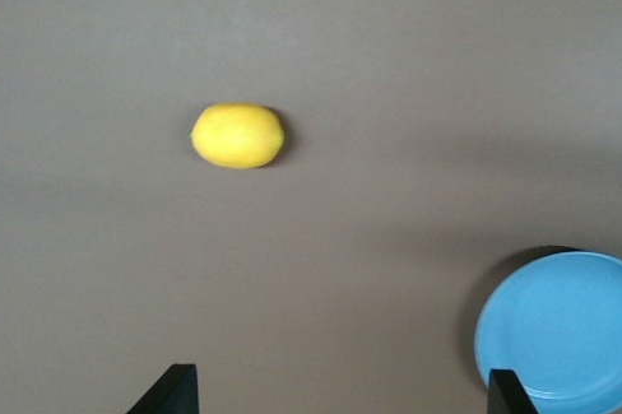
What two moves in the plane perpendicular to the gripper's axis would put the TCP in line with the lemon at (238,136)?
Left 11.5 cm, up 10.0 cm.

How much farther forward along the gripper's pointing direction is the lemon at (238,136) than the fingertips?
29.7 cm.

